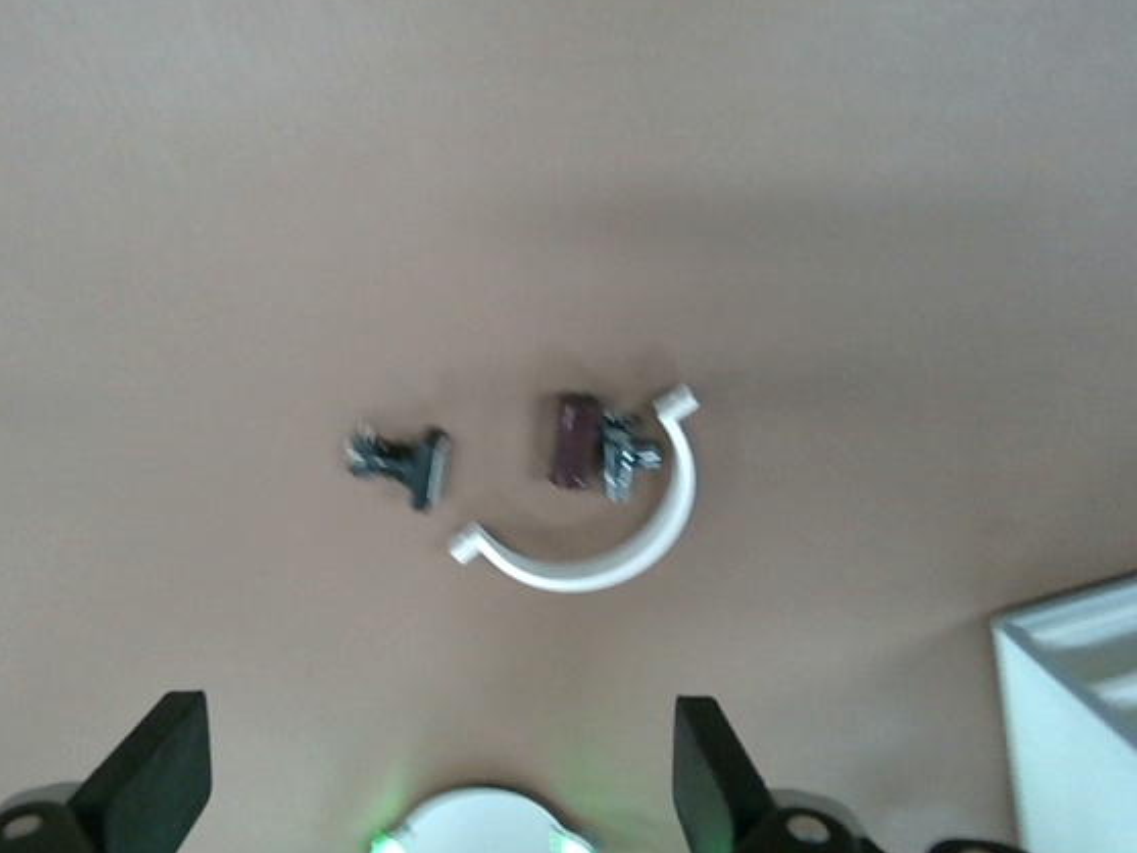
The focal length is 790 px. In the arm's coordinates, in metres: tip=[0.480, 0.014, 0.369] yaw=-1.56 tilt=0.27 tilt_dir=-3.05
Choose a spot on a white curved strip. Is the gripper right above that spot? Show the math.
White curved strip: at (595, 574)
Going straight down, the gripper lands at: (459, 336)
Error right in the picture ~ 0.092 m
Error up in the picture ~ -0.174 m
Picture right, in the arm's axes = (cos(yaw), sin(yaw)) = (cos(-1.56), sin(-1.56)) = (0.011, -1.000)
Picture up, in the arm's axes = (-sin(yaw), cos(yaw)) = (1.000, 0.011)
Move = error right * picture right + error up * picture up = 0.092 * (0.011, -1.000) + (-0.174) * (1.000, 0.011) = (-0.173, -0.094) m
Goal = tip + move = (0.480, 0.014) + (-0.173, -0.094) = (0.307, -0.080) m
Length of the move = sqrt((-0.173)**2 + (-0.094)**2) = 0.197 m
Lined up (within 0.02 m)? 0.197 >= 0.02, so no
